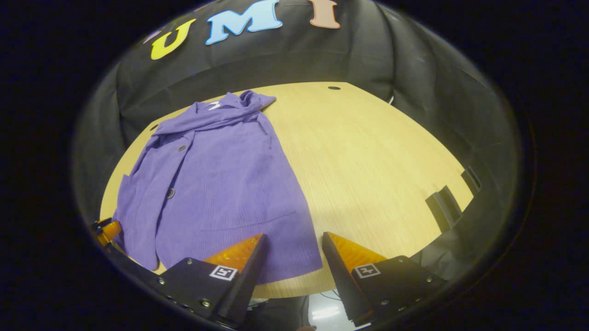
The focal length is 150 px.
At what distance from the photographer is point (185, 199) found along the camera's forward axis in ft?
0.542

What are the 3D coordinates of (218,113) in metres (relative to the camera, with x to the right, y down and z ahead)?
(-0.196, -0.162, 0.315)

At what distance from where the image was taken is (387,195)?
16.8 centimetres

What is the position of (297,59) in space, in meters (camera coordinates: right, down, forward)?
(0.010, -0.567, 0.495)

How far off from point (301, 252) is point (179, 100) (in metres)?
0.873

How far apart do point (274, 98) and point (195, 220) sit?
421mm

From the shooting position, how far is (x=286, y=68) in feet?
1.734

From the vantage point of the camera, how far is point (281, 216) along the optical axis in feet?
0.512

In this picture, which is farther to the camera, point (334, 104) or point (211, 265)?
point (334, 104)

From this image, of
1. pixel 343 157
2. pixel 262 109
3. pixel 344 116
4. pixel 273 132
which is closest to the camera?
pixel 343 157

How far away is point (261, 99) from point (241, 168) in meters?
0.307

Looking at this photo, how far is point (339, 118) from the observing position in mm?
314

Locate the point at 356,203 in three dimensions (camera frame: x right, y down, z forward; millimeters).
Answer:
(74, 47, 164)

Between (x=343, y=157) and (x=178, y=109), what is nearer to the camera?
(x=343, y=157)

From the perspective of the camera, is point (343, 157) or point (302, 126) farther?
point (302, 126)

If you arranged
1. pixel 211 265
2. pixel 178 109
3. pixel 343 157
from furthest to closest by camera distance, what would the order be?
pixel 178 109 → pixel 343 157 → pixel 211 265

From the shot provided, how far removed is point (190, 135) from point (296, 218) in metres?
0.317

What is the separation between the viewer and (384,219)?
14.5 cm

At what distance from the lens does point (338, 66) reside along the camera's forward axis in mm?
545

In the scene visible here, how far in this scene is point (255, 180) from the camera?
19.0cm

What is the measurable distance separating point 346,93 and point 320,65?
0.260 metres

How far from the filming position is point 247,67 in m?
0.486
